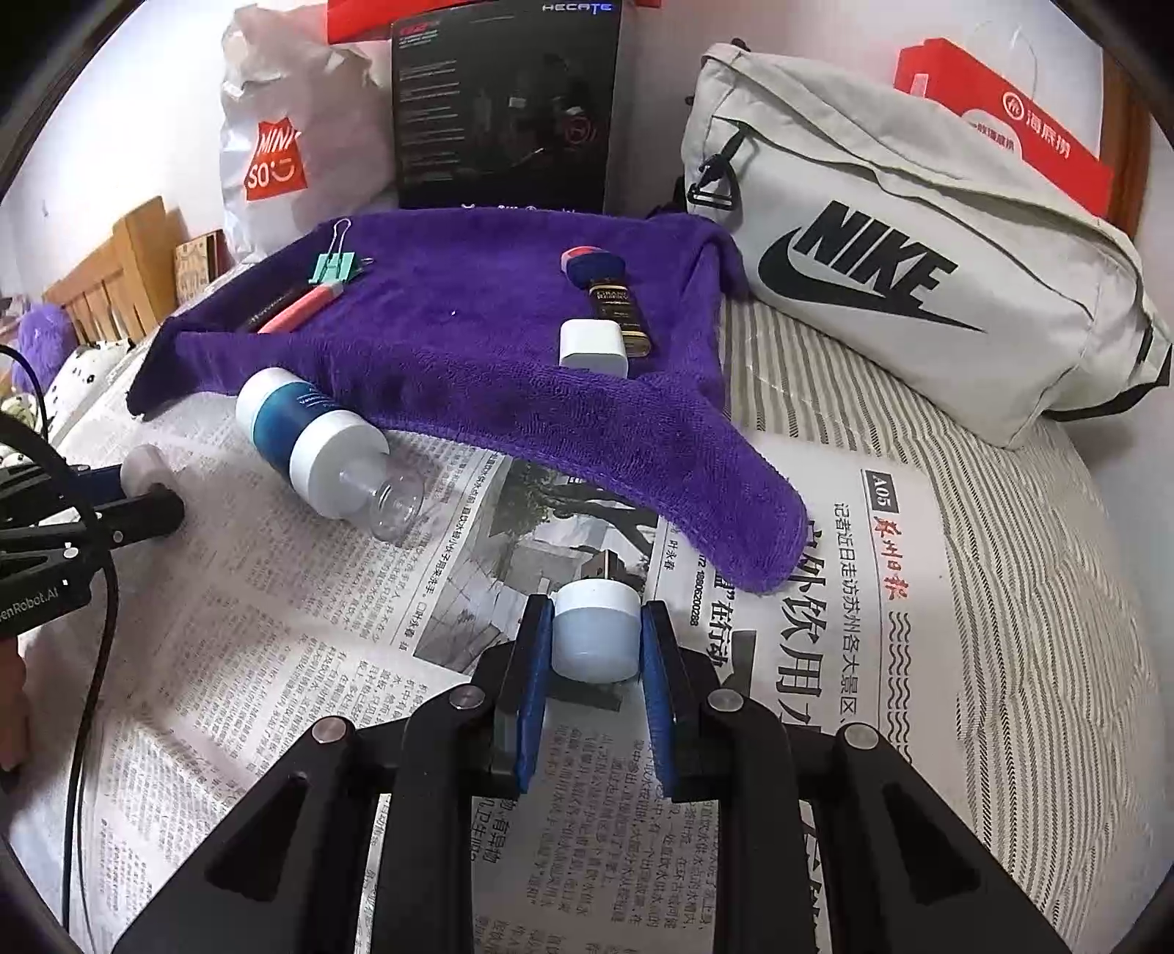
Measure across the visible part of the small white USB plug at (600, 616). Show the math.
Actual size ~ 2.1 cm
Edge pixels: (555, 615), (641, 618)
Size in pixels = sqrt((641 - 555)**2 + (618 - 615)**2) = 86 px
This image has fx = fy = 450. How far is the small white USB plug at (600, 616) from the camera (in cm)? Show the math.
Depth = focal length * actual size / size in pixels = 450 * 2.1 / 86 = 11.0 cm
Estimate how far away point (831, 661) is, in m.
0.118
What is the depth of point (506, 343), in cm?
21.2
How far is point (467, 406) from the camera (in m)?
0.155
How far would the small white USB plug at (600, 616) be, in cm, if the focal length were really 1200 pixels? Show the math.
Depth = focal length * actual size / size in pixels = 1200 * 2.1 / 86 = 29.3 cm
